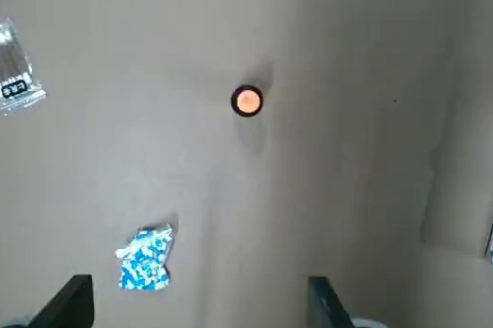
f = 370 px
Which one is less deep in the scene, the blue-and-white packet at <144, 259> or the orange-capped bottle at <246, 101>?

orange-capped bottle

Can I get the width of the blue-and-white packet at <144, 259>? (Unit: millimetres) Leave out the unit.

83

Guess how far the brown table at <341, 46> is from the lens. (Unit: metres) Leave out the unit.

0.552

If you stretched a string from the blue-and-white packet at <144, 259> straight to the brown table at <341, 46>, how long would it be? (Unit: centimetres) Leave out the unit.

45.8

